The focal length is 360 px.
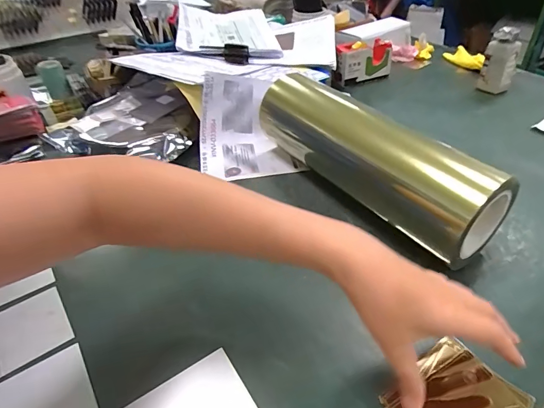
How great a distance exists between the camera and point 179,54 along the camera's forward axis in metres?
0.755

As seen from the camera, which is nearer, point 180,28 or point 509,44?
point 509,44

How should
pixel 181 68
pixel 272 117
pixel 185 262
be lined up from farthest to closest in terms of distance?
pixel 181 68 → pixel 272 117 → pixel 185 262

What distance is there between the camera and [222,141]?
62.5 cm

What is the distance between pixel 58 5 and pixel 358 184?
1202 mm

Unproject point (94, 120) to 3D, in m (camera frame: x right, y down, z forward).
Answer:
(-0.292, -0.140, 0.636)

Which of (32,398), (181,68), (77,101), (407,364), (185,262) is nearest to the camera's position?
(407,364)

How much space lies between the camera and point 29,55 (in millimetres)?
977

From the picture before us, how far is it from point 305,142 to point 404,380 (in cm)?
39.0

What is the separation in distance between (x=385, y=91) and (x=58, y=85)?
671 millimetres

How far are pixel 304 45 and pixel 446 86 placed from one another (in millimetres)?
333

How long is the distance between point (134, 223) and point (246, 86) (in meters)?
0.420

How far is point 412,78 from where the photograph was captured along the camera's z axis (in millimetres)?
824

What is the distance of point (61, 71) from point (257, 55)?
0.379 meters

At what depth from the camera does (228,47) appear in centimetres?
74.3

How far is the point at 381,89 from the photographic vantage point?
0.799m

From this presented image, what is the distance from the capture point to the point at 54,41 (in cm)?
101.7

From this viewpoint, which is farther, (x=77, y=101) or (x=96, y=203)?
(x=77, y=101)

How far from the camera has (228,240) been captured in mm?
274

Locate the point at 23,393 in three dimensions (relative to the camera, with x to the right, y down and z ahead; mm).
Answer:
(-215, 165, 342)

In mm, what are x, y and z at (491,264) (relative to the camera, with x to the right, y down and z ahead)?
(258, 71, 402)

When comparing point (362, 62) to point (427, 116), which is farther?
point (362, 62)

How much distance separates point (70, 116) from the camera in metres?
0.769
